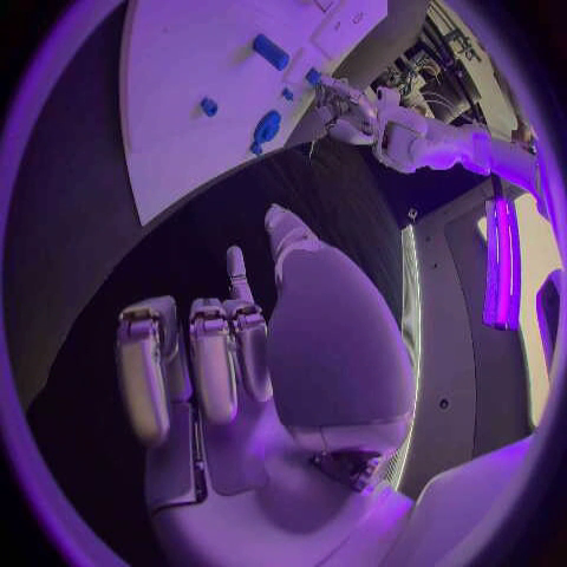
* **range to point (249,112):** 0.18 metres
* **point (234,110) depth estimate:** 0.16 metres
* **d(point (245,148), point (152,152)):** 0.19 metres
